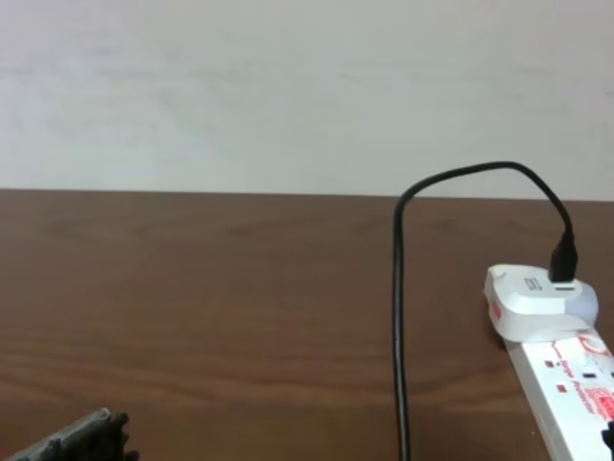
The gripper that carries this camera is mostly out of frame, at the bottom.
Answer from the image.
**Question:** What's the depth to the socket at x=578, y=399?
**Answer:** Somewhere near 296 mm.

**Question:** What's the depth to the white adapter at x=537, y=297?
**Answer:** Somewhere near 328 mm.

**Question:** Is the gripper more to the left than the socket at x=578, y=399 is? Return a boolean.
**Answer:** True

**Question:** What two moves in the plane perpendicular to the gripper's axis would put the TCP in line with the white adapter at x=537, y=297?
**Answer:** You'd move 118 mm right and 81 mm down.

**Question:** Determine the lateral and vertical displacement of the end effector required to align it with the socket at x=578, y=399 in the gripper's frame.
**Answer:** Shift 132 mm right and 121 mm down.

